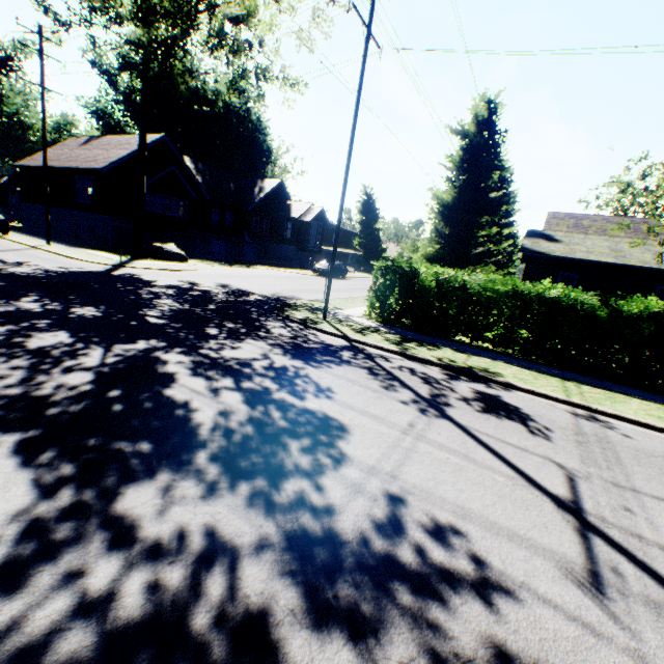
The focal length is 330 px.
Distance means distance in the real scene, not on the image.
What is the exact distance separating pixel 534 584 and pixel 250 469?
2.80m

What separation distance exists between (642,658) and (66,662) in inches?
147

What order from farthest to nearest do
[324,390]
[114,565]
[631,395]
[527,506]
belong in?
[631,395]
[324,390]
[527,506]
[114,565]

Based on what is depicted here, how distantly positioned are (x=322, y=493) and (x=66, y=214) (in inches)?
1482

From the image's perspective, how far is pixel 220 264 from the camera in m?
28.9

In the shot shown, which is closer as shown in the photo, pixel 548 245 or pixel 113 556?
pixel 113 556

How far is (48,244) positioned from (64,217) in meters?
12.1

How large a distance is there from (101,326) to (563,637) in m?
8.95

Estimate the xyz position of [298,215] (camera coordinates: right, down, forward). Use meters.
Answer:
(-4.21, -14.58, 41.47)

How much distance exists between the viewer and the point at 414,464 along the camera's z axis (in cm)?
421

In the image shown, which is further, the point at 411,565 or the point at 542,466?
the point at 542,466

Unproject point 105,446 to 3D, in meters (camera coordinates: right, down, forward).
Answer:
(-2.47, 1.25, 3.62)

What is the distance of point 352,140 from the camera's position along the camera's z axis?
34.3ft

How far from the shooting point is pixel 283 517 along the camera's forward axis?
306 cm

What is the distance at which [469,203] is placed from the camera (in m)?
16.8

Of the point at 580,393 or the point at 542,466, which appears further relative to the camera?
the point at 580,393

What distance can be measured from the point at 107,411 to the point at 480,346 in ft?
37.8

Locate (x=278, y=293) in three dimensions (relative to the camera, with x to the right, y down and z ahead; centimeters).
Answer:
(-277, -202, 1723)

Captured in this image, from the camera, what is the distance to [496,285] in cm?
1077

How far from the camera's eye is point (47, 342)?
617cm

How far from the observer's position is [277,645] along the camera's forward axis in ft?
6.79

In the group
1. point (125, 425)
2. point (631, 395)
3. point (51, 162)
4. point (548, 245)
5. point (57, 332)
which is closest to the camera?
point (125, 425)

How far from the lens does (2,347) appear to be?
5.70 meters
